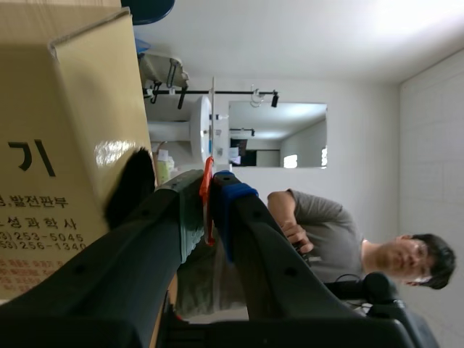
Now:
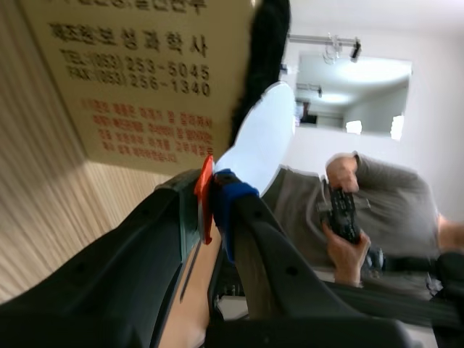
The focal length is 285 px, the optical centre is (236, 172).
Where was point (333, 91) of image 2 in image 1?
[266, 129]
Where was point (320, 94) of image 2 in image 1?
[253, 134]
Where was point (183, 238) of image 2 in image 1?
on the gripper
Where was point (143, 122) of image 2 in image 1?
[38, 269]
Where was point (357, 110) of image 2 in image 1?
[290, 142]
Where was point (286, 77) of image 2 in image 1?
[220, 123]
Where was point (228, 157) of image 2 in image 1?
hidden
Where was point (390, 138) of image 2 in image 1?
[321, 168]
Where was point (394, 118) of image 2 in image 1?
[322, 150]
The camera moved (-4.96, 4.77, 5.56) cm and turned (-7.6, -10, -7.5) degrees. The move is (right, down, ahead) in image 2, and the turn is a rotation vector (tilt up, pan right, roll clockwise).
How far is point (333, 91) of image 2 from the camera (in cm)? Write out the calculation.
In image 1: (266, 129)
Lens distortion: small
With the camera's turn undone = (266, 129) rotated by (7.6, 10, 7.5) degrees = (328, 95)
Shift in x = 328 - 333 = -5 px, too small to triangulate
Depth by eye ~ 289.2 cm
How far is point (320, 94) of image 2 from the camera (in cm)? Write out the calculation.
In image 1: (253, 134)
Lens distortion: small
With the camera's turn undone = (253, 134) rotated by (7.6, 10, 7.5) degrees = (313, 99)
Shift in x = 313 - 320 = -7 px, too small to triangulate
Depth by eye ~ 290.0 cm
